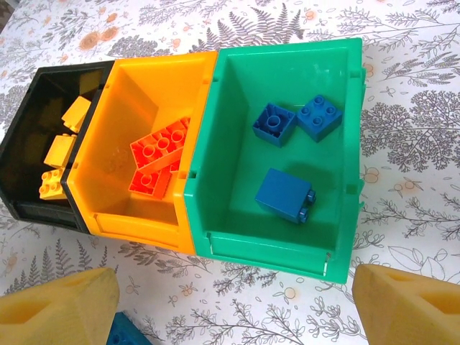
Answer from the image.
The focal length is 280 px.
offset fingertips→the yellow-orange bin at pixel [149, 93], gripper frame, all three axes
1) left 9.6cm, up 1.7cm, forward 26.6cm
2) right 9.6cm, up 1.7cm, forward 26.6cm
-> 1
Give the horizontal offset in the image from the fingertips to the square yellow brick at pixel [74, 116].
1) right 20.0cm
2) left 20.0cm
-> 2
Is the gripper pointing at the blue brick at pixel [284, 194] tightly enough, meaning within 3cm?
1) Yes
2) No
-> 2
